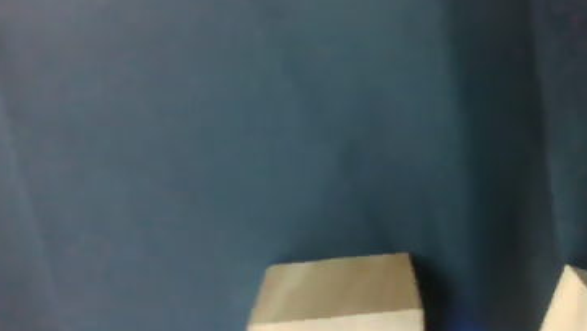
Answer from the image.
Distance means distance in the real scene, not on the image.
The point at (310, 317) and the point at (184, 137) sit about 94 mm from each other.
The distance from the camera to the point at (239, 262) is 312 mm.
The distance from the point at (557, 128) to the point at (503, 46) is 41 mm.
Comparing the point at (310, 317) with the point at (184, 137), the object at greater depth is the point at (184, 137).
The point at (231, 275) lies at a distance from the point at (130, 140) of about 69 mm.
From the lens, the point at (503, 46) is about 289 mm away.
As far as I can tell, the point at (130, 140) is 306 mm from the camera.
